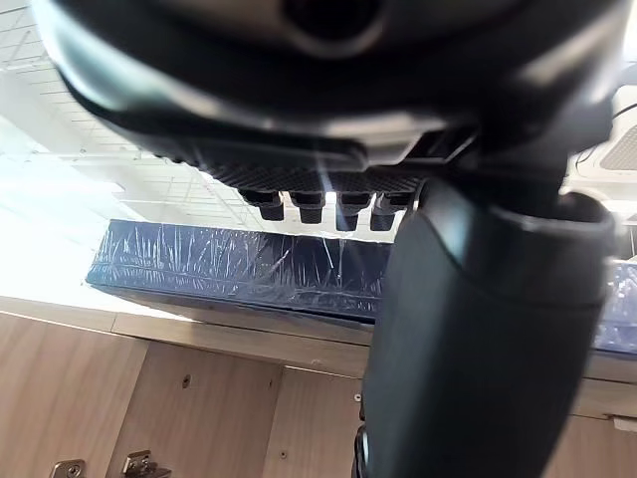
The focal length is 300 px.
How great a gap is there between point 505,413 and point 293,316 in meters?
0.093

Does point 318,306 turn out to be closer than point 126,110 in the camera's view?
No

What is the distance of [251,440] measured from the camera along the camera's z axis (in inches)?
16.46

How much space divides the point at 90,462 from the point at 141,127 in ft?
0.824

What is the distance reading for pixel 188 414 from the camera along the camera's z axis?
0.291m

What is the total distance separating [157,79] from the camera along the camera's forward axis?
0.140 ft

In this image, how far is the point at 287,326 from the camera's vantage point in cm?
15.5

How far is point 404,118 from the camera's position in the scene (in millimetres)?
45

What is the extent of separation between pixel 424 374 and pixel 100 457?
26.0cm

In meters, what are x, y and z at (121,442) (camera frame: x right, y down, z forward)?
(-0.154, 0.137, 0.218)

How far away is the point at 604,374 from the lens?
0.151 metres

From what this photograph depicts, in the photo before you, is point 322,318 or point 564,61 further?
point 322,318

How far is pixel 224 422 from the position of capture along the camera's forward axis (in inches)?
14.03

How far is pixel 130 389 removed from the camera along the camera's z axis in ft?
0.737

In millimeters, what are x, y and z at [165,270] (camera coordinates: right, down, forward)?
(-77, 7, 138)

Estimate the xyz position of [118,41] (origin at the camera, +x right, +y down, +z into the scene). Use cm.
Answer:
(-2.8, -2.9, 3.9)

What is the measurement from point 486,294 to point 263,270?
0.101m

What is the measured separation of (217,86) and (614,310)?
6.71 inches

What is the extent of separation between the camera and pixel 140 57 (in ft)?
0.133

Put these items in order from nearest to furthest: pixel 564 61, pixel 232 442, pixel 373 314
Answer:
pixel 564 61 → pixel 373 314 → pixel 232 442

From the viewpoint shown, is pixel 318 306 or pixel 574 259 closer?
pixel 574 259

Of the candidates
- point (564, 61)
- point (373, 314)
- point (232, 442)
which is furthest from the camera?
point (232, 442)
